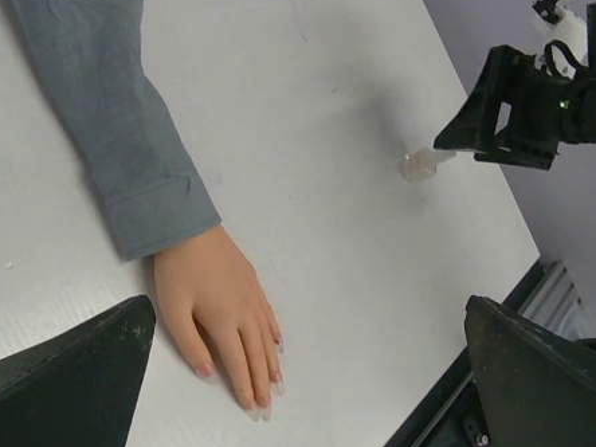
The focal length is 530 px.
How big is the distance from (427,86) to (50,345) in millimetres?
691

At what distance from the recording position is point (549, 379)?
0.094 m

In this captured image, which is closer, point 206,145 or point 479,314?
point 479,314

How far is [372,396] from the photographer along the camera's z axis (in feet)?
1.700

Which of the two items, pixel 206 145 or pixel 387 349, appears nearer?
pixel 206 145

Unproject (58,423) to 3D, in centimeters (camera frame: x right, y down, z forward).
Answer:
(-4.3, 3.6, 9.5)

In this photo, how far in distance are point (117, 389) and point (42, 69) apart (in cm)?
32.8

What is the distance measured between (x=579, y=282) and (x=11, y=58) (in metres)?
0.827

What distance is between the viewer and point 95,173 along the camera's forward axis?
383mm

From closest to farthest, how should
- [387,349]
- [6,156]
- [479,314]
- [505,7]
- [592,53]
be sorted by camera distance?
1. [479,314]
2. [6,156]
3. [592,53]
4. [387,349]
5. [505,7]

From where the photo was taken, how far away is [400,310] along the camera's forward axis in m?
0.576

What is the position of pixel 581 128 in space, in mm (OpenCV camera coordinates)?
(249, -83, 456)

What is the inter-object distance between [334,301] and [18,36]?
34.6 cm

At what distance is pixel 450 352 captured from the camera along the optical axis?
61.2 centimetres

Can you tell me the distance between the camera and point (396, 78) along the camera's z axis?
0.682 metres

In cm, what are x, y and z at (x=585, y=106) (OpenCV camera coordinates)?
(24.8, -10.0, 44.7)

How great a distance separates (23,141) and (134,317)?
296mm

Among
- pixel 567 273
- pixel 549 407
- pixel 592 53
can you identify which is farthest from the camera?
pixel 567 273

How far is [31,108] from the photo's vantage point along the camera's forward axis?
15.17 inches

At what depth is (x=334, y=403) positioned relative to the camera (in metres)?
0.487

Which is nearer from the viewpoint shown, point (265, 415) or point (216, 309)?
point (216, 309)

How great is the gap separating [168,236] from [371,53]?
402 millimetres

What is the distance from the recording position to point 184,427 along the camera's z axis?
15.42 inches
